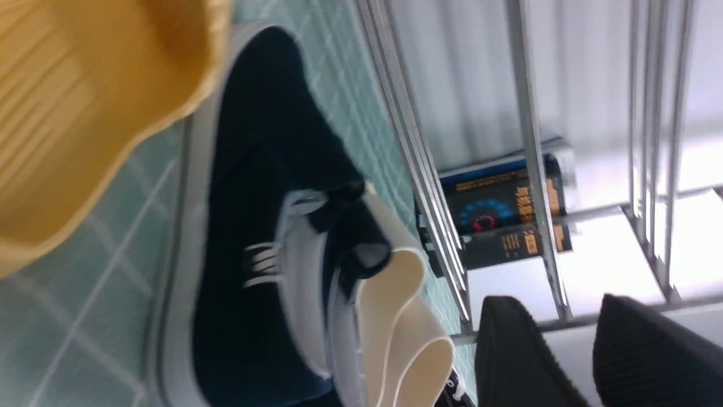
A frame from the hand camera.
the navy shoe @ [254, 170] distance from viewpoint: 0.286 m
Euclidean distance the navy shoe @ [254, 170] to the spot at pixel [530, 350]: 0.220 m
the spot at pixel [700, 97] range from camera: 0.837 m
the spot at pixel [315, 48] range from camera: 0.543 m
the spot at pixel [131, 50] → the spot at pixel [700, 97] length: 0.897 m
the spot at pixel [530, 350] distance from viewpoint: 0.092 m
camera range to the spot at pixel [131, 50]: 0.236 m
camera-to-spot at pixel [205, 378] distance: 0.240 m
